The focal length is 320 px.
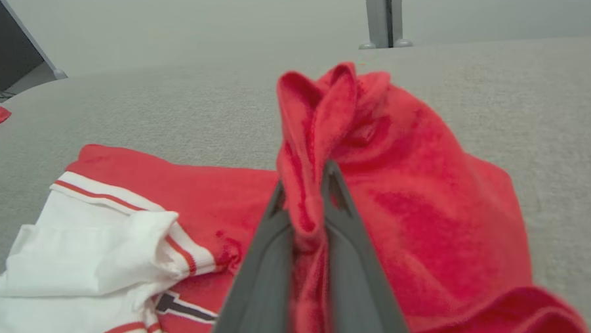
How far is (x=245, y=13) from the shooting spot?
658 mm

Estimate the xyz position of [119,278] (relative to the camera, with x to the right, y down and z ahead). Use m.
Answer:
(-0.089, 0.056, 0.166)

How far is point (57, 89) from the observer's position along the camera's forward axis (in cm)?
49.7

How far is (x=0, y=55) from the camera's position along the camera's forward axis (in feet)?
5.597

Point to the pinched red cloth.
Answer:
(355,134)

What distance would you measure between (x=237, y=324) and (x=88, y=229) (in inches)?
7.48

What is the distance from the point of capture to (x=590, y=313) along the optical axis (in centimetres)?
12.2

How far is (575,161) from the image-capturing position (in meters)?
0.171

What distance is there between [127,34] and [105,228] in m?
0.770

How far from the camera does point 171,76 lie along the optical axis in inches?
16.14

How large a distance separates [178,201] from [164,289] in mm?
57

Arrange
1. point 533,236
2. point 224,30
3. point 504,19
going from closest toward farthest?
point 533,236
point 504,19
point 224,30

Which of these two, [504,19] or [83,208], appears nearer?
[83,208]

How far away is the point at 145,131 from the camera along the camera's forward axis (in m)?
0.309

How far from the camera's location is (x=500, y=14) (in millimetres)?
505

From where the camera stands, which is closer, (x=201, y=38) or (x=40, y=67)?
(x=201, y=38)

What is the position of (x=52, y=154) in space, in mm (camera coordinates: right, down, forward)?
(-240, -12, 322)

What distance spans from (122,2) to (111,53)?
17.9 cm
